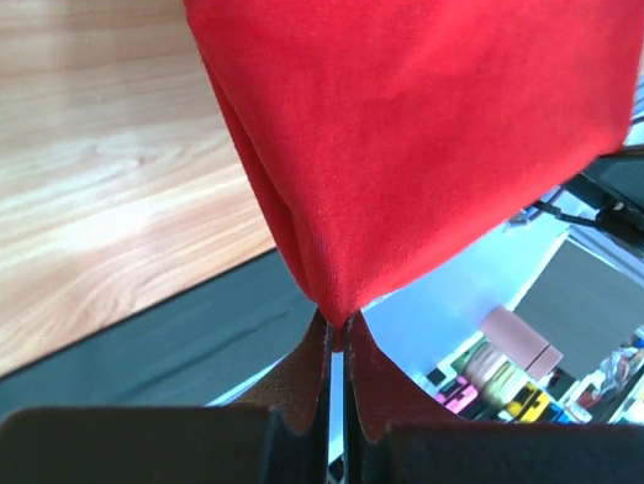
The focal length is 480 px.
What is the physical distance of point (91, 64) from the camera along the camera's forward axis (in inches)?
5.42

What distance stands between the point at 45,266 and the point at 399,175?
12.8 cm

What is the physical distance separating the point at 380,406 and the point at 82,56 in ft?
0.404

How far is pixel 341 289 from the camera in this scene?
0.464ft

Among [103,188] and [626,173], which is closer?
[103,188]

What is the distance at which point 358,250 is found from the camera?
0.487 feet

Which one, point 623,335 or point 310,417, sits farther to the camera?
point 623,335

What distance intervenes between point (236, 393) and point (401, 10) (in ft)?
0.870

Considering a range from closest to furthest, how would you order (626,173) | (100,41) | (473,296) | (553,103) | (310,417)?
(310,417)
(100,41)
(553,103)
(626,173)
(473,296)

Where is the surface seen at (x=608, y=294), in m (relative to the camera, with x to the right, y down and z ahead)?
(1.470, 0.268, 2.388)

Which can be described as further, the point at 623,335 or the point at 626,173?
the point at 623,335

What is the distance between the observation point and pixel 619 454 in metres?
0.030

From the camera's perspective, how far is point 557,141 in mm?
220

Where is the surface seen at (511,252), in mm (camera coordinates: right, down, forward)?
(258, 14, 644)

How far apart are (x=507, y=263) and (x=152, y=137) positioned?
0.611 m

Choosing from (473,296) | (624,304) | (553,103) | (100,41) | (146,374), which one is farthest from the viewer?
(624,304)

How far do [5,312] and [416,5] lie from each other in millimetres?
179

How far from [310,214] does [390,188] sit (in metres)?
0.034

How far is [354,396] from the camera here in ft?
0.259

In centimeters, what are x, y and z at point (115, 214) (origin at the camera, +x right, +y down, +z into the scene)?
(-7.5, -1.0, 17.7)

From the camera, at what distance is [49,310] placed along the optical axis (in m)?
0.186

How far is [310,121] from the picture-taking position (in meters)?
0.144

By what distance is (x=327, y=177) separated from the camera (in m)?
0.146
